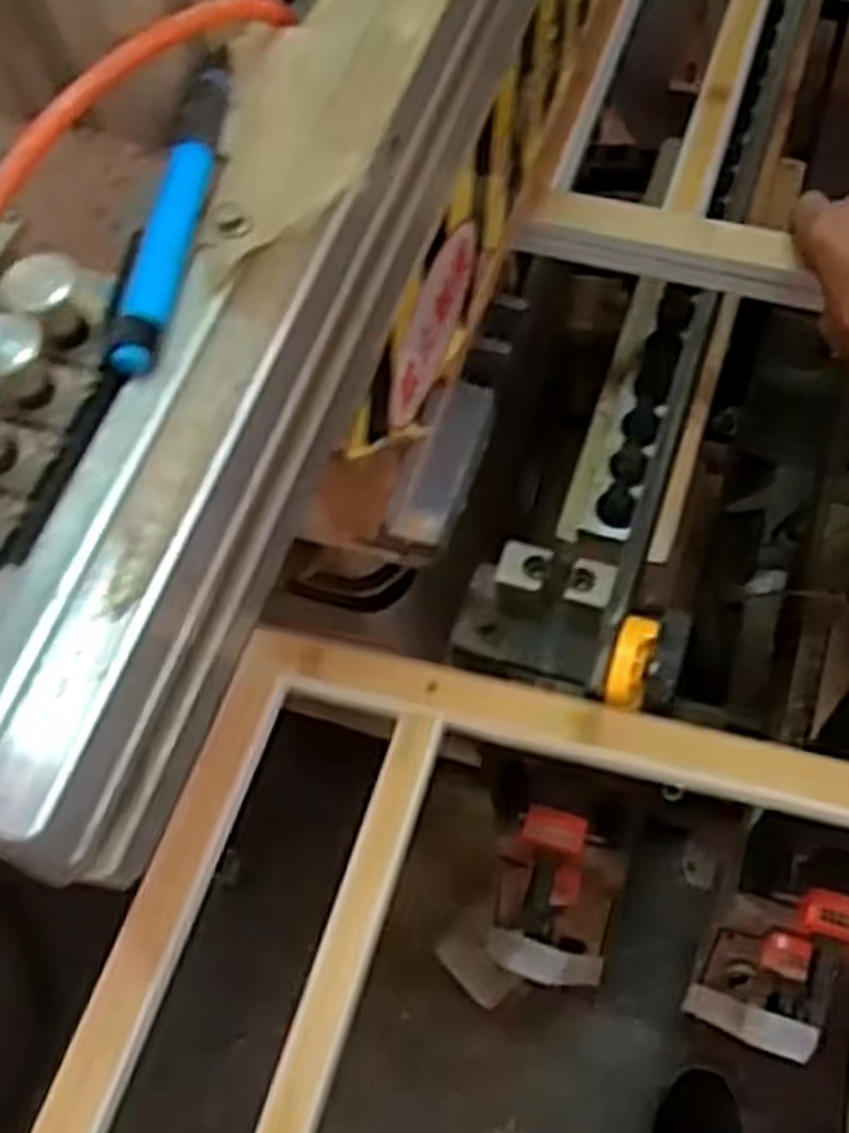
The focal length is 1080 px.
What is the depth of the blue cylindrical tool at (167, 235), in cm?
31.8
